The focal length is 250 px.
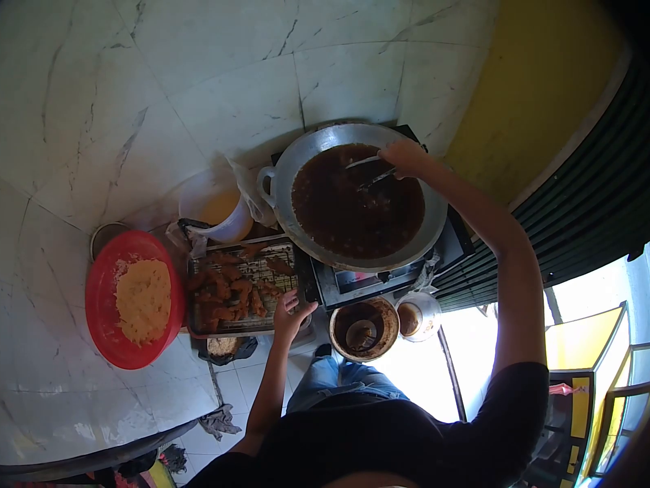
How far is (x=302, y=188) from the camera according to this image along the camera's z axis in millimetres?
626

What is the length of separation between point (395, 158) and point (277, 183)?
0.283 m

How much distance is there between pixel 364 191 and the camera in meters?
0.626

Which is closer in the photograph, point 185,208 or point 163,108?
point 163,108

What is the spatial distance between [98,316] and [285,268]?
69.5cm

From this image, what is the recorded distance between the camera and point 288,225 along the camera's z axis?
1.760ft

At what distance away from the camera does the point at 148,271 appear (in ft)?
2.412

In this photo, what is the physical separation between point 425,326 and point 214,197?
1234 mm

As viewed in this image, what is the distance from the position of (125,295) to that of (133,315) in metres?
0.092

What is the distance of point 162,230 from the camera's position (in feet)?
2.799

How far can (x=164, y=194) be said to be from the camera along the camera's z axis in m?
0.677

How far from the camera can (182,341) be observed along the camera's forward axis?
112.1 centimetres

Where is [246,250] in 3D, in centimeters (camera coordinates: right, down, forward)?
(-23.9, 2.0, 73.8)

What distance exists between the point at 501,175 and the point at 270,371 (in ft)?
3.160

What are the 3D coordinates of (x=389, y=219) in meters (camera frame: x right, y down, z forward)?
(0.159, -0.059, 0.599)

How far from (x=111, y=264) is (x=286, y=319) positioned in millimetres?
695

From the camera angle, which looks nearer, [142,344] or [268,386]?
[268,386]

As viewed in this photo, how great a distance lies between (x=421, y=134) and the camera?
2.749 feet

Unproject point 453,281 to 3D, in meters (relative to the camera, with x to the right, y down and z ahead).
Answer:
(0.596, 0.169, 1.037)

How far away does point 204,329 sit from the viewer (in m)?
0.677
